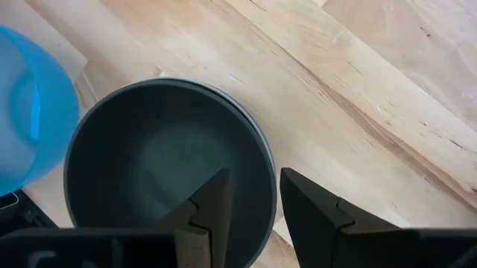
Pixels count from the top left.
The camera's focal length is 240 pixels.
Question: If the gripper were to line up with the grey bowl seen at column 149, row 163, would it shift left or right?
Answer: I'm going with left.

Question: To aim the TCP right at the stacked bowl seen at column 168, row 178, is that up or down in the image?
Answer: Direction: down.

Question: Teleop check — nudging the hand 20 centimeters forward, would it still be short of the grey bowl seen at column 149, row 163?
Answer: No

Question: How big is the sideways gap from the hand to the stacked bowl seen at column 168, row 178, and which way? Roughly is fine.
Answer: 7 centimeters to the left, approximately.

Question: Suppose you drive the end effector forward by 20 centimeters. Would you still come up short of the stacked bowl seen at column 168, row 178?
Answer: No

